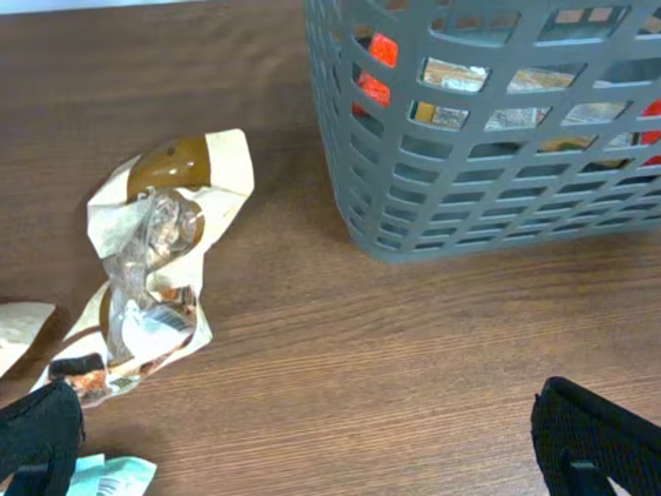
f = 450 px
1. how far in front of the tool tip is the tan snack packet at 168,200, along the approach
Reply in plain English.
The forward offset of the tan snack packet at 168,200 from the gripper's fingertips along the approach axis is 22.8 cm.
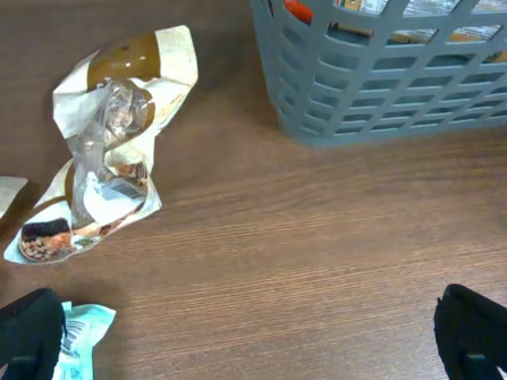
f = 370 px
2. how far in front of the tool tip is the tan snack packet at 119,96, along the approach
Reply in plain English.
The forward offset of the tan snack packet at 119,96 from the gripper's fingertips along the approach axis is 22.6 cm.
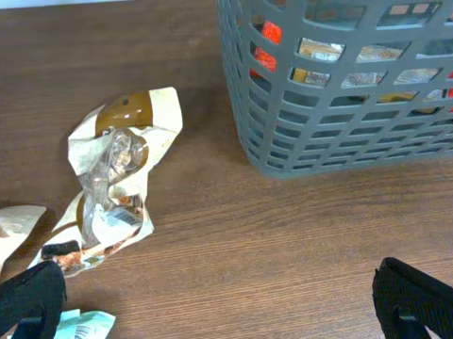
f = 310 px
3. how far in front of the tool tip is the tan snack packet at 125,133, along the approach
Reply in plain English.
The forward offset of the tan snack packet at 125,133 from the gripper's fingertips along the approach axis is 23.1 cm.
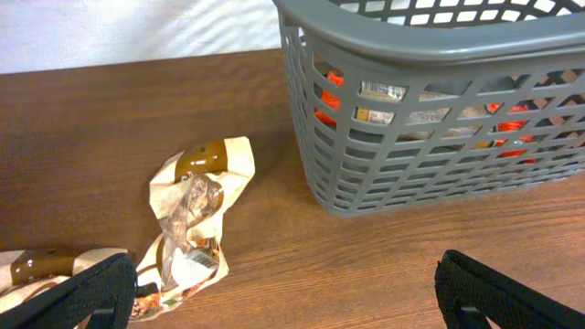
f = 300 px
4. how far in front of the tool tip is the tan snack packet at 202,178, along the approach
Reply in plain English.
The forward offset of the tan snack packet at 202,178 from the gripper's fingertips along the approach axis is 22.4 cm.
